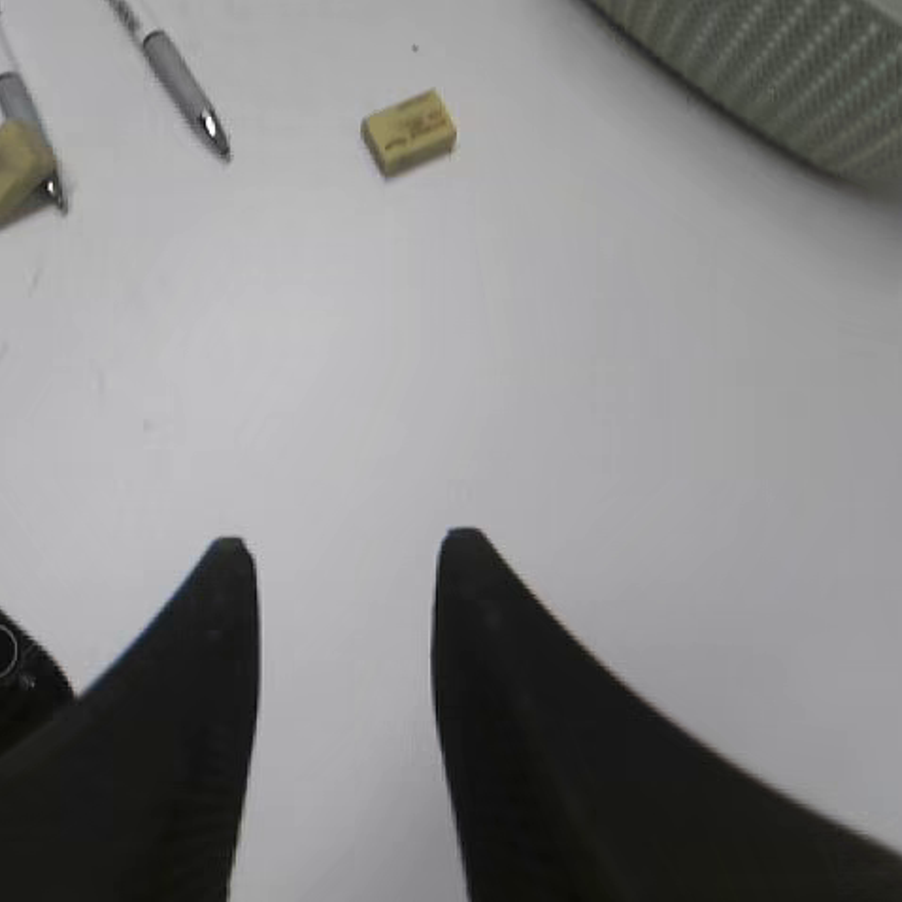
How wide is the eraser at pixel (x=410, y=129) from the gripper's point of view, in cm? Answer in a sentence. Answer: The real width of the eraser at pixel (x=410, y=129) is roughly 2.4 centimeters.
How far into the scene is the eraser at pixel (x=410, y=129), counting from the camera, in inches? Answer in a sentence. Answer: The depth of the eraser at pixel (x=410, y=129) is 13.9 inches.
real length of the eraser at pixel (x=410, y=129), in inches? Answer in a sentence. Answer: The estimate for the length of the eraser at pixel (x=410, y=129) is 1.3 inches.
